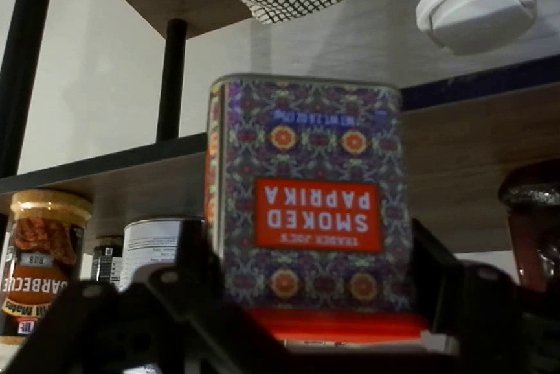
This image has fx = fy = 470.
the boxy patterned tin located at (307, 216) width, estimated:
5.7 centimeters.
